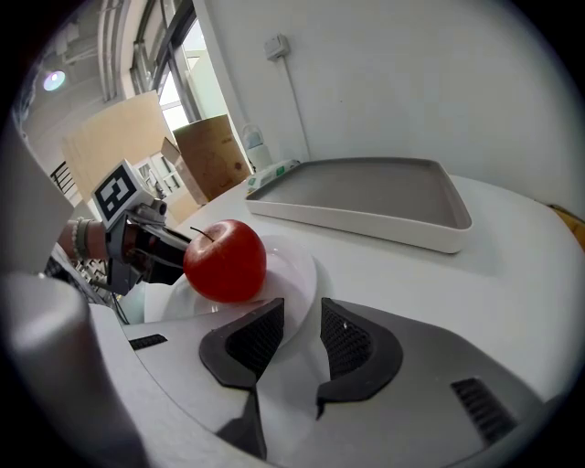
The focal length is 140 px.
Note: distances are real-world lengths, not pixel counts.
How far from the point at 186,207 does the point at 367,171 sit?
158.5cm

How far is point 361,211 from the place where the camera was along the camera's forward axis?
18.2 cm

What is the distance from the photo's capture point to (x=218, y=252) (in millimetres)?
104

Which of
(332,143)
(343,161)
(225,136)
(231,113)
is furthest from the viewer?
(225,136)

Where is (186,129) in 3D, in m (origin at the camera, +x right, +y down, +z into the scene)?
(-0.543, -0.504, 0.467)

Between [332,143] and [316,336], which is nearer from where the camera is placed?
[316,336]

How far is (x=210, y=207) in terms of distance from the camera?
0.474 metres

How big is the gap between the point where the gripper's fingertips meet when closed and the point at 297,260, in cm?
5.3

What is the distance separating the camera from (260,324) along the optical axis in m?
0.072

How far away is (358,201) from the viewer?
0.201 m

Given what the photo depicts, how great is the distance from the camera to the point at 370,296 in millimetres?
106

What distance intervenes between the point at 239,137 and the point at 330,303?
834 mm

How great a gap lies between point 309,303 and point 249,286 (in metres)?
0.055

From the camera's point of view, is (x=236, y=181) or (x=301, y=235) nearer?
(x=301, y=235)

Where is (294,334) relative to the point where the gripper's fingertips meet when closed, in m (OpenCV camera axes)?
(0.005, 0.031, -0.009)

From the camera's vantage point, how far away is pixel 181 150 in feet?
1.600

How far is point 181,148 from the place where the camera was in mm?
484

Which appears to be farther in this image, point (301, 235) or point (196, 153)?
point (196, 153)

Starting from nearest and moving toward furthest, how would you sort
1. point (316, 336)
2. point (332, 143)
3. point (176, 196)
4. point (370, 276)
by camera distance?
point (316, 336), point (370, 276), point (332, 143), point (176, 196)

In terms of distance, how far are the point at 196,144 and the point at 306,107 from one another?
568 millimetres

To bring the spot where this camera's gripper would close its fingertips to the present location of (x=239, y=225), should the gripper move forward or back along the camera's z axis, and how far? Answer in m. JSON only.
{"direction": "forward", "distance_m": 0.020}

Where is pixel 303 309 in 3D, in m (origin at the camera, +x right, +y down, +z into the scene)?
(0.006, 0.070, 0.114)

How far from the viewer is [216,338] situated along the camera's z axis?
4.9cm

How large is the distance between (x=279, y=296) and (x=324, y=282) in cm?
4.7

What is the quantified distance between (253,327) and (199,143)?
0.858m

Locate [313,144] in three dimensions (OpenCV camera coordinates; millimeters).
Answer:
(66, -355, 502)

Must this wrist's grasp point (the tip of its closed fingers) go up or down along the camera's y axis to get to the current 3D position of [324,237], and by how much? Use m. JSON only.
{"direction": "up", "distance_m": 0.046}
